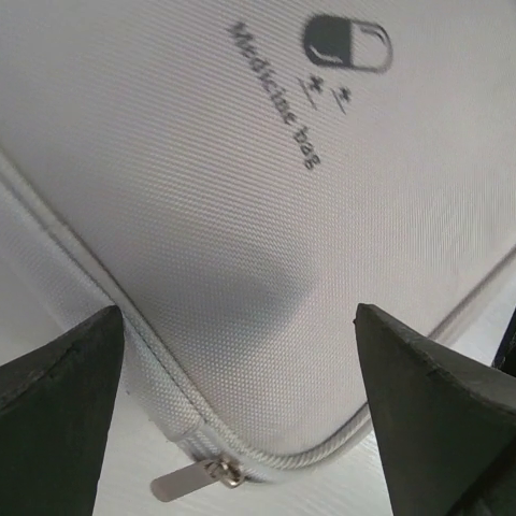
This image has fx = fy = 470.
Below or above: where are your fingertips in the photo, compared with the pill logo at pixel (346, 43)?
below
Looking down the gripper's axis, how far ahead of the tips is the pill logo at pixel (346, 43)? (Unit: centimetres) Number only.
8.9
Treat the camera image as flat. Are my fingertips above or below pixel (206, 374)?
above
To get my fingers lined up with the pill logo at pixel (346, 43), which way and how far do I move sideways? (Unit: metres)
right: 0.039
